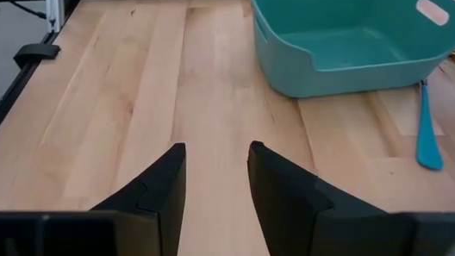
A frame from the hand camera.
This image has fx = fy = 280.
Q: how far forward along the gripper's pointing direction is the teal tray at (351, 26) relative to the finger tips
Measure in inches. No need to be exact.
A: 12 in.
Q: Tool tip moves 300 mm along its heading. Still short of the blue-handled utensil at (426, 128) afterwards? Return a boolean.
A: False
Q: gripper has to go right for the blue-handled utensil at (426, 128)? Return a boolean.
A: True
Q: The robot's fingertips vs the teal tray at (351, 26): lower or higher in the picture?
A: Lower.
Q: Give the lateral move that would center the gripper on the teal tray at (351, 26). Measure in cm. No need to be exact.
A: 21 cm to the right.
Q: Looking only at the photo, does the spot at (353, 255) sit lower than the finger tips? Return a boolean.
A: True.
